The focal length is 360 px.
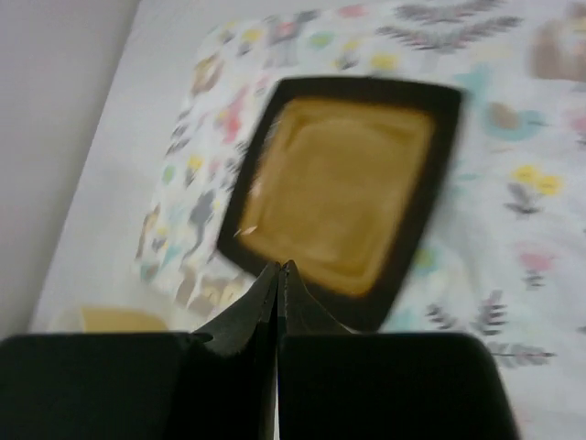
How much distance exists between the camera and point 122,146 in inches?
22.74

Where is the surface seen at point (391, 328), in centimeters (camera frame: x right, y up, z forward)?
(7.2, -7.9, 26.9)

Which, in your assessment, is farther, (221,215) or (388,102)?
(221,215)

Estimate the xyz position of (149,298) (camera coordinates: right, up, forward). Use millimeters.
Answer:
(-182, -95, 452)

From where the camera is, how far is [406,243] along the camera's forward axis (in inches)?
10.28

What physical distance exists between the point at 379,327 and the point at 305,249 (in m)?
0.099

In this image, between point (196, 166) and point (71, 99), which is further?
point (71, 99)

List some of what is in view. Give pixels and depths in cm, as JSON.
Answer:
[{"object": "plate", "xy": [343, 192], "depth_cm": 31.3}]

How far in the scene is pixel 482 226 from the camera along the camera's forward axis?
24.6 centimetres

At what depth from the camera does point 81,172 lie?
25.85 inches

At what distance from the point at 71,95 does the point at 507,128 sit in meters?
0.665

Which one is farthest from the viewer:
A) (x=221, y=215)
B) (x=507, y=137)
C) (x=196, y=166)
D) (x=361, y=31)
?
(x=196, y=166)

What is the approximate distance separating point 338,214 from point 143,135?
1.235ft

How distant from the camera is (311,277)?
1.004 feet

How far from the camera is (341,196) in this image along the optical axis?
12.30 inches

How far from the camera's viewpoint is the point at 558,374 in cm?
20.7

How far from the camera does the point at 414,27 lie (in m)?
0.310

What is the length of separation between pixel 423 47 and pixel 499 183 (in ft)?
0.448
